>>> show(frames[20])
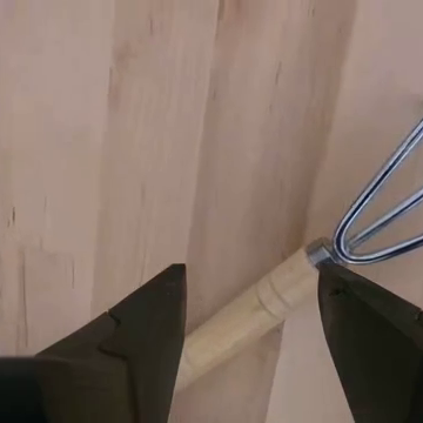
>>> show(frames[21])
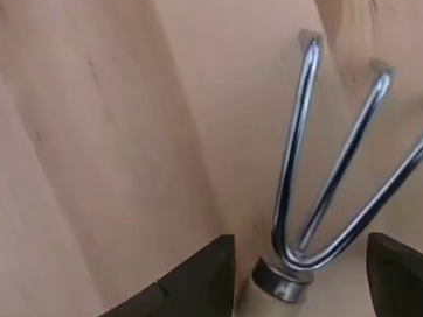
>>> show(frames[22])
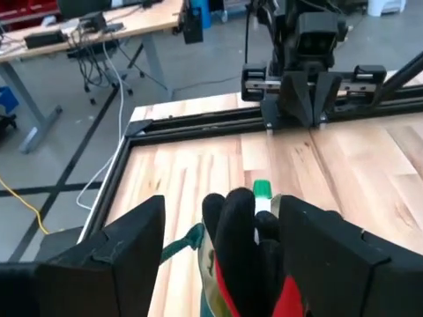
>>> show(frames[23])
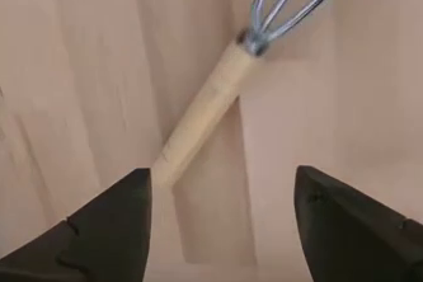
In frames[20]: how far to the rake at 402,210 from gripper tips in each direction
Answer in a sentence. Expressed in the hand's own frame, the displacement to the rake at 402,210 is 0.055 m to the right, 0.009 m up and 0.032 m forward.
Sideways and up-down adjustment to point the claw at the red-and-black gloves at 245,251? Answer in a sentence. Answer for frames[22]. You point straight at the red-and-black gloves at 245,251 after moving 0.015 m to the right and 0.042 m down.
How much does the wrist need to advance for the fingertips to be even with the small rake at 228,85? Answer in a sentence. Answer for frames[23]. Only counting the approach direction, the small rake at 228,85 is forward of the fingertip plane by 0.091 m.
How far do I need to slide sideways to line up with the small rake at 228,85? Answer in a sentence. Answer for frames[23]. For the fingers to line up with the small rake at 228,85, the hand should shift 0.008 m to the right.
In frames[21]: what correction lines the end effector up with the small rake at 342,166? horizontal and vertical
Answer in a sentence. The gripper is lined up with the small rake at 342,166 once it moves 0.011 m to the right and 0.023 m up.
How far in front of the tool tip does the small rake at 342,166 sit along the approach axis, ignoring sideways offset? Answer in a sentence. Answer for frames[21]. In the gripper's forward direction, the gap from the tips to the small rake at 342,166 measures 0.008 m.
